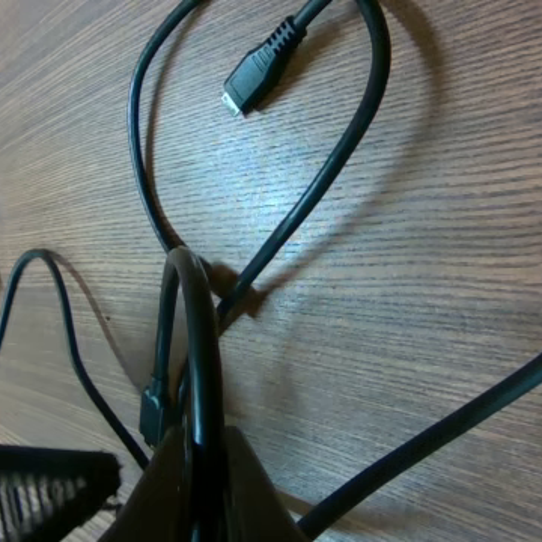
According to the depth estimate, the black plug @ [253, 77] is 19 centimetres from the camera.
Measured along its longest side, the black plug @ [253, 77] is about 4 centimetres.
